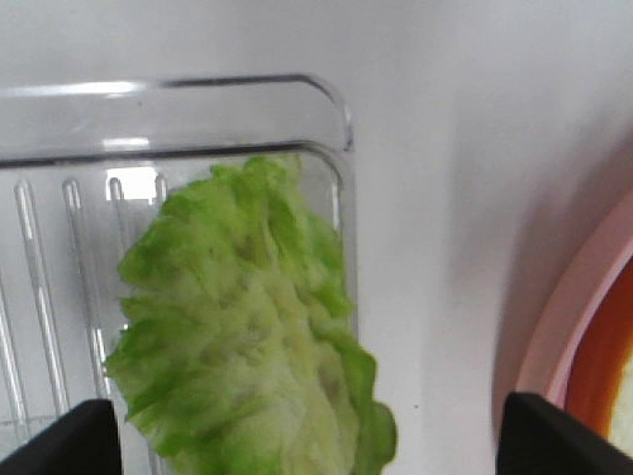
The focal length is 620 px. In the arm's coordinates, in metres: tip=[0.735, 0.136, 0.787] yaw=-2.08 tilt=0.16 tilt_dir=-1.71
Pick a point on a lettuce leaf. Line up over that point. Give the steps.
Lettuce leaf: at (246, 367)
Spot straight below the gripper: (293, 393)
Error right in the image: about -0.009 m
Error up in the image: about -0.004 m
Image right, in the arm's axes = (cos(yaw), sin(yaw)) = (cos(-2.08), sin(-2.08)) = (-0.487, -0.873)
Image up, in the arm's axes = (-sin(yaw), cos(yaw)) = (0.873, -0.487)
Move = error right * image right + error up * image up = -0.009 * (-0.487, -0.873) + (-0.004) * (0.873, -0.487) = (0.001, 0.010) m
Target = tip + move = (0.735, 0.136) + (0.001, 0.010) = (0.736, 0.146) m
Distance to move = sqrt(0.001^2 + 0.010^2) = 0.010 m
Already lined up (within 0.02 m)? 0.010 < 0.02, so yes
